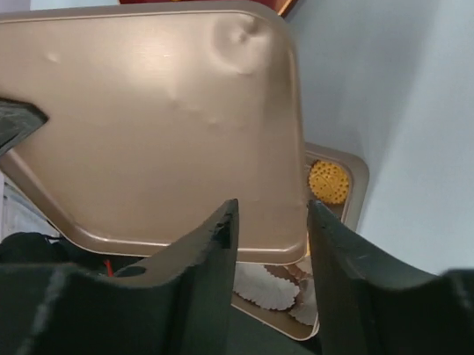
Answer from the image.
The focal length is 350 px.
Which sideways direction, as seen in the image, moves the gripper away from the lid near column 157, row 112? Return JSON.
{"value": "right"}
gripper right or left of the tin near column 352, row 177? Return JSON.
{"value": "left"}
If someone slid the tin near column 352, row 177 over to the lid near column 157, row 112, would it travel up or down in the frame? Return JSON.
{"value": "up"}
